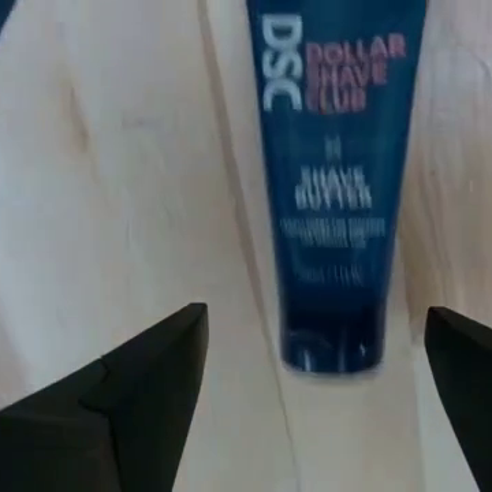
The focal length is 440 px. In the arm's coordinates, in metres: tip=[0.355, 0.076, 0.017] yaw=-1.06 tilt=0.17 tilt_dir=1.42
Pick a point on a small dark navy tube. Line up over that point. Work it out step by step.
Small dark navy tube: at (336, 47)
Where the gripper would land: (318, 318)
Gap right in the image ≈ 0.002 m
Gap up in the image ≈ 0.065 m
Image right, in the arm's axes = (cos(yaw), sin(yaw)) = (cos(-1.06), sin(-1.06)) = (0.489, -0.872)
Image up, in the arm's axes = (-sin(yaw), cos(yaw)) = (0.872, 0.489)
Move = gap right × image right + gap up × image up = 0.002 × (0.489, -0.872) + 0.065 × (0.872, 0.489) = (0.058, 0.030) m
Target = tip + move = (0.355, 0.076) + (0.058, 0.030) = (0.413, 0.106) m
Length of the move = √(0.058² + 0.030²) = 0.065 m
Lined up before moving (within 0.02 m)? 0.065 ≥ 0.02, so no
